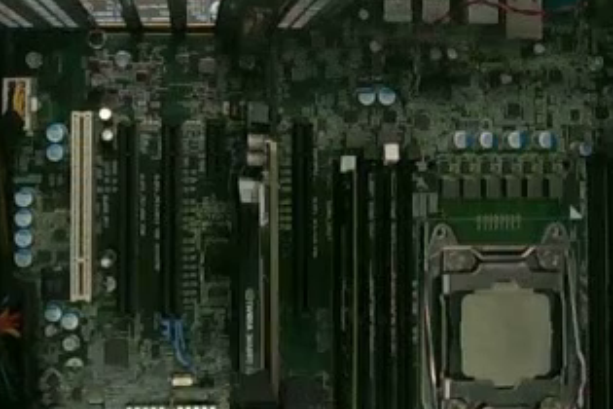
Side to side, the width of the CPU is about 44 mm.
